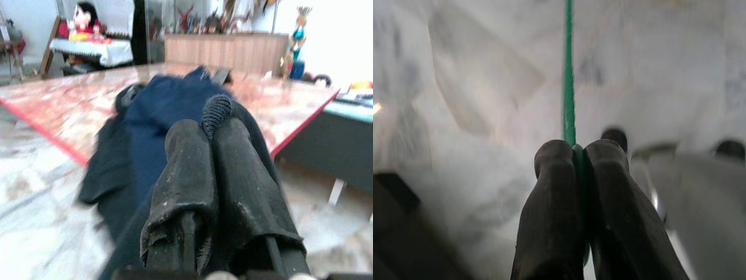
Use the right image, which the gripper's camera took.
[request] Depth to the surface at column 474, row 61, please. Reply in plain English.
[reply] The camera sees the surface at column 474, row 61 at a depth of 0.628 m.
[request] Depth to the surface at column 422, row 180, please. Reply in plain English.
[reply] The camera sees the surface at column 422, row 180 at a depth of 0.701 m.
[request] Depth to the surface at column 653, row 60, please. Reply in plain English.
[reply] The camera sees the surface at column 653, row 60 at a depth of 0.584 m.
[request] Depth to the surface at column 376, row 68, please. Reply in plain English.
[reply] The camera sees the surface at column 376, row 68 at a depth of 0.657 m.
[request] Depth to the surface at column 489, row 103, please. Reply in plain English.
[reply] The camera sees the surface at column 489, row 103 at a depth of 0.638 m.
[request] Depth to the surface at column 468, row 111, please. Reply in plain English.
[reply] The camera sees the surface at column 468, row 111 at a depth of 0.647 m.
